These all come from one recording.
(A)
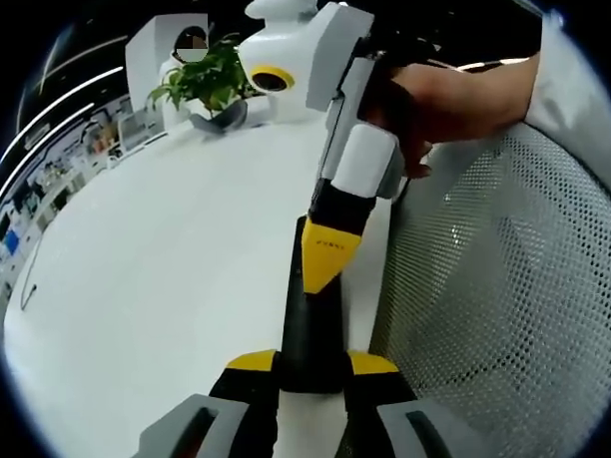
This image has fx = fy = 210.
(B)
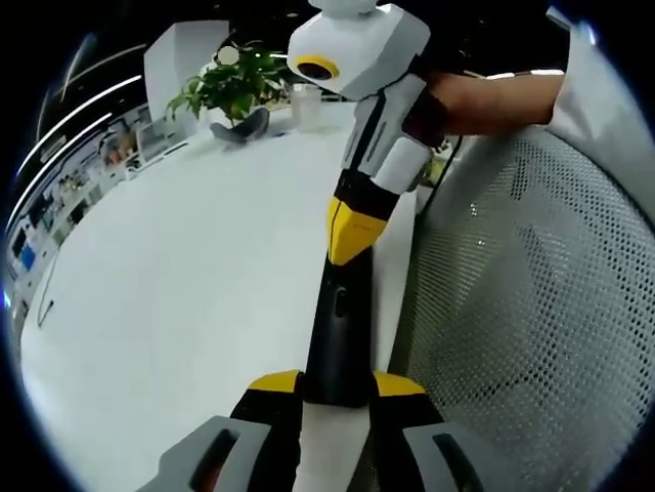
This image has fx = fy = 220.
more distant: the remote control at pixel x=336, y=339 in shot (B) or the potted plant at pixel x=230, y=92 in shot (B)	The potted plant.
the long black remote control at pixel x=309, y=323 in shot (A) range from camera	11.2 centimeters.
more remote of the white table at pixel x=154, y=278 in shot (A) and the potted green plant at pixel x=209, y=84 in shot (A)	The potted green plant.
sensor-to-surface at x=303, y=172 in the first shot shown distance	30.4 centimeters.
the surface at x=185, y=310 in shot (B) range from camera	15.5 centimeters.
